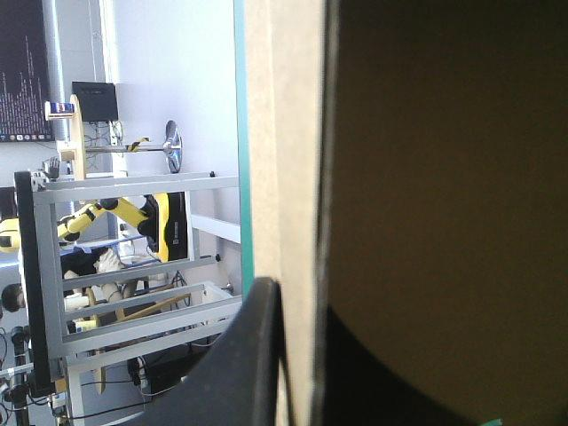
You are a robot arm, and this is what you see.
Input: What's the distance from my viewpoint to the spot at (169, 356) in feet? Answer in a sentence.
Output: From the lens, the spot at (169, 356) is about 8 ft away.
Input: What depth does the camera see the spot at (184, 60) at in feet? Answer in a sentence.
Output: From where the picture was taken, the spot at (184, 60) is about 9 ft away.
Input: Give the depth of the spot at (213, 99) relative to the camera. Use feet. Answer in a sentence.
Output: The depth of the spot at (213, 99) is 8 ft.
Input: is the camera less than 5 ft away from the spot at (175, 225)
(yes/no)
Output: No.
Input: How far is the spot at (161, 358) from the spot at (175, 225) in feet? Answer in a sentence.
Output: The 3D distance between the spot at (161, 358) and the spot at (175, 225) comes to 2 ft.
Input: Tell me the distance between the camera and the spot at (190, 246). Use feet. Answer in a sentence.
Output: From the viewpoint of this photo, the spot at (190, 246) is 8 ft away.
